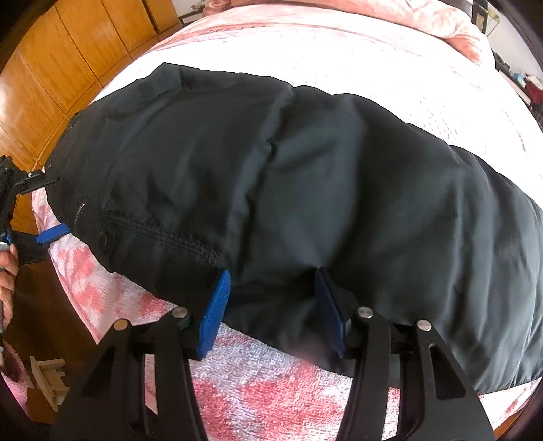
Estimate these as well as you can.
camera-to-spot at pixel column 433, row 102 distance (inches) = 7.5
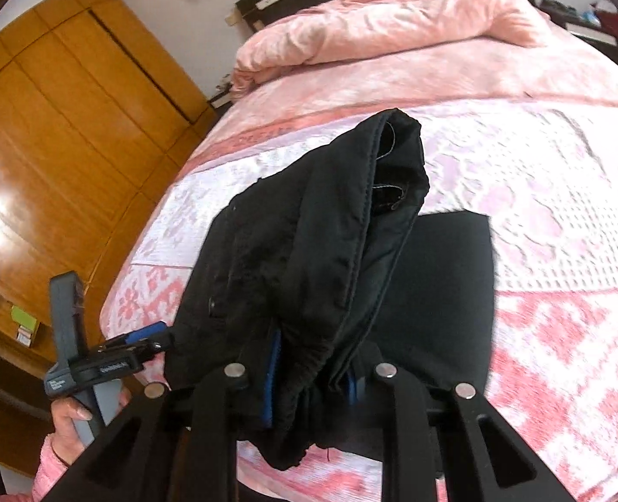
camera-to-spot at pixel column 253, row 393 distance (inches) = 3.0
